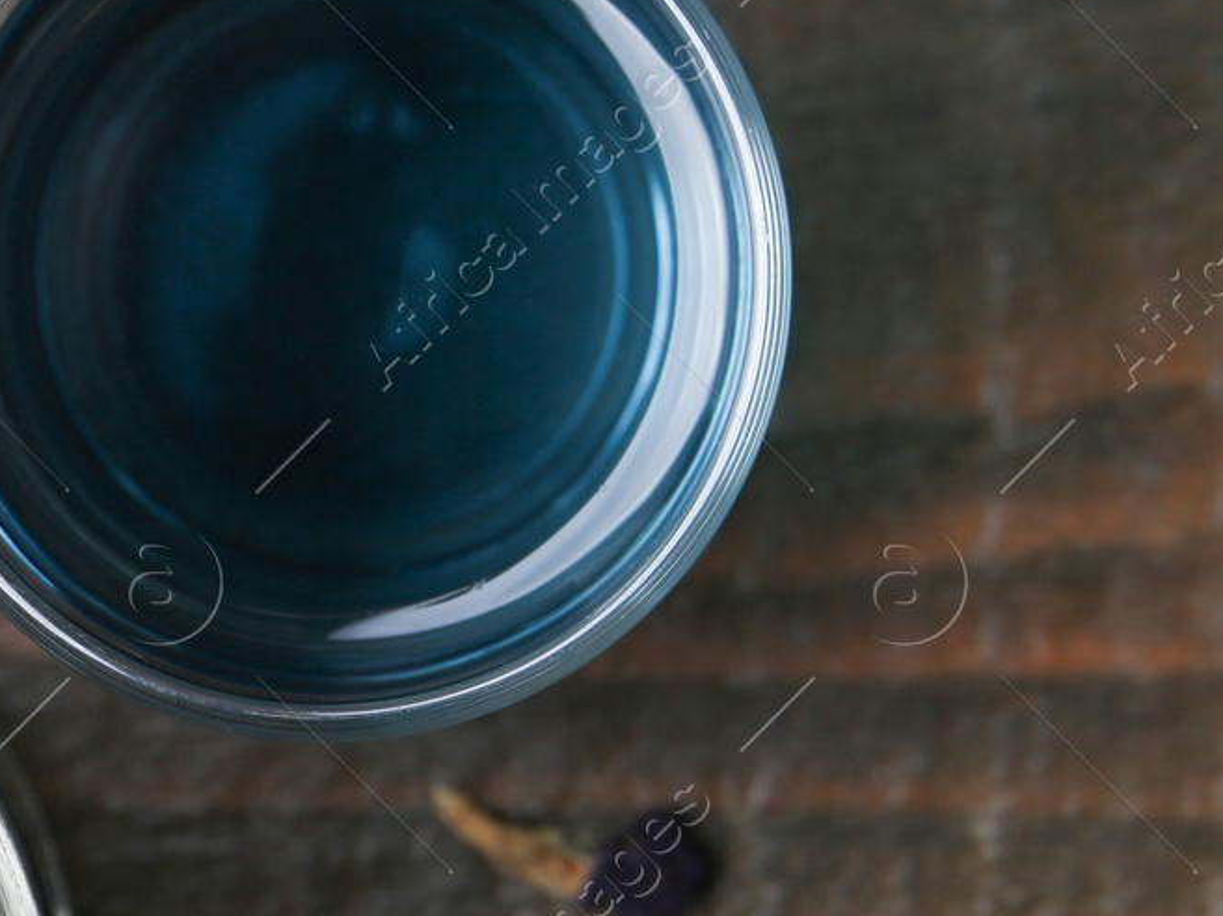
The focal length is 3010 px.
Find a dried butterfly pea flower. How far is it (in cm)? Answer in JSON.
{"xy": [600, 875], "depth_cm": 29.1}
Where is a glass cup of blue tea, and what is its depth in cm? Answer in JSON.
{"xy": [324, 280], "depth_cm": 26.1}
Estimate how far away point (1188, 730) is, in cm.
29.2
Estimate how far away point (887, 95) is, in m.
0.289
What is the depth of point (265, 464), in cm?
26.0
